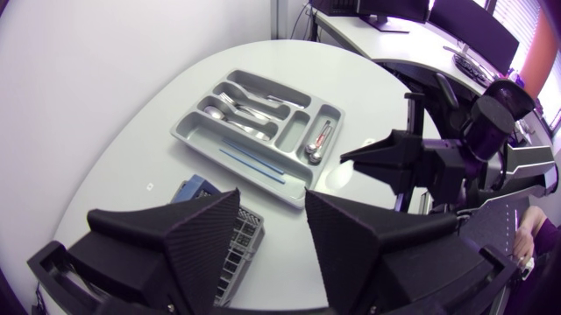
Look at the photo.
What depth does the camera see the surface at <216, 13> at? No need to be exact. Don't use digits.
Sixty-nine centimetres.
What depth does the camera see the surface at <276, 52> at? No need to be exact. Don't use digits.
Seventy-three centimetres.
What depth does the camera see the surface at <312, 76> at? No need to be exact. Don't use digits.
Sixty-three centimetres.
